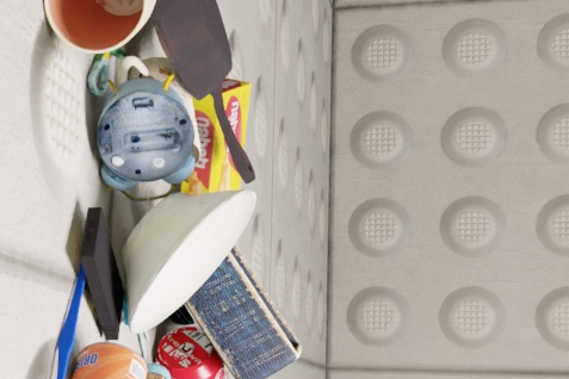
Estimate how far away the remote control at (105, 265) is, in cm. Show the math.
Opposite edges: (87, 210), (116, 340)
Real size across the view ≈ 12.1 cm
Apparent size = √((116 - 87)² + (340 - 210)²) = 133 px
Focal length ≈ 1090 px
Distance from the camera = focal length · real size / apparent size = 1090 · 12.1 / 133 = 99.2 cm
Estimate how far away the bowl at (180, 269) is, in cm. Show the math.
Opposite edges: (247, 189), (131, 330)
Real size across the view ≈ 17.5 cm
Apparent size = √((247 - 131)² + (330 - 189)²) = 183 px
Distance from the camera = focal length · real size / apparent size = 1090 · 17.5 / 183 = 104.2 cm
